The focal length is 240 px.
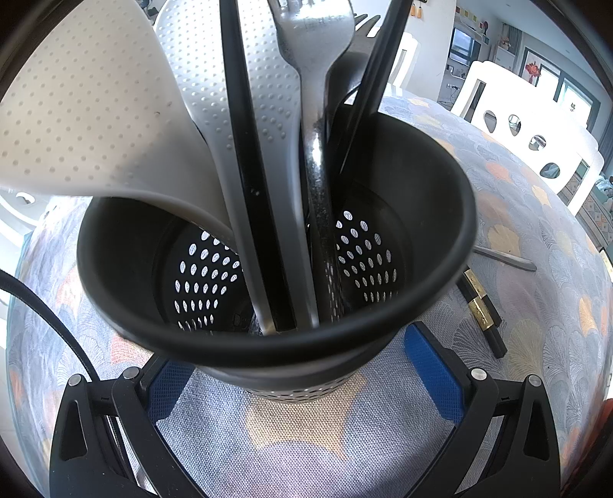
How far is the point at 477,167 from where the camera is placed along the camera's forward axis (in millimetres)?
190

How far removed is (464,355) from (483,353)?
0.013 metres

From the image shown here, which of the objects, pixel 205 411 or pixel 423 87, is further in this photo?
pixel 423 87

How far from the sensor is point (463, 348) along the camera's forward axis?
0.088 metres

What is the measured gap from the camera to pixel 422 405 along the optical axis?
0.248 ft

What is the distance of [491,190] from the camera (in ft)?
0.550

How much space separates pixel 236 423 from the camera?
0.073 meters

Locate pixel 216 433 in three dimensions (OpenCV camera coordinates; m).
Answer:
(-0.034, 0.070, 0.070)

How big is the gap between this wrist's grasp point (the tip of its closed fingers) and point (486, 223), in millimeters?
151

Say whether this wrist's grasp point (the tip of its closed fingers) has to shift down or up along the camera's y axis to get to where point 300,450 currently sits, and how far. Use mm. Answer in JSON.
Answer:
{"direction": "down", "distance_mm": 38}

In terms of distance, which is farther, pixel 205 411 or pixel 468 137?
pixel 468 137

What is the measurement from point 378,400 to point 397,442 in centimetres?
2.1

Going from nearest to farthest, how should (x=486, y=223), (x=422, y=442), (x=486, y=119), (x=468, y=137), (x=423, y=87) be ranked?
1. (x=422, y=442)
2. (x=486, y=223)
3. (x=468, y=137)
4. (x=486, y=119)
5. (x=423, y=87)

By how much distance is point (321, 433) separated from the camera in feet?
0.236

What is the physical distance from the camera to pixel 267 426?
73mm

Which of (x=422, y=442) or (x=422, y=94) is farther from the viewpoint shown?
(x=422, y=94)

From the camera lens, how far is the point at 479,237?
0.430 ft

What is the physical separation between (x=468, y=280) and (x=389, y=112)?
25.4cm

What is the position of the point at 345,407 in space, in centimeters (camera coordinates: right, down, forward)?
(1.6, 5.9, 7.8)

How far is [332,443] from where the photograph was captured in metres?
0.069

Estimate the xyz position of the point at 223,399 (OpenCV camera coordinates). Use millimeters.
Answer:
(-32, 57, 79)

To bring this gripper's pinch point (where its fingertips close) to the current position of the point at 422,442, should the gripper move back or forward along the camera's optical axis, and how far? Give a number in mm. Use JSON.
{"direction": "back", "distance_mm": 65}

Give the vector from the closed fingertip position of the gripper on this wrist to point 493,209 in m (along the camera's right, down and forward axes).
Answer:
(0.160, -0.074, 0.020)

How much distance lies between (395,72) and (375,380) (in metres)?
0.748

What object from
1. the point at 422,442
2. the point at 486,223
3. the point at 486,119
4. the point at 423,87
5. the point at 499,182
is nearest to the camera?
the point at 422,442

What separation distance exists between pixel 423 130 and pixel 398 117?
0.132ft
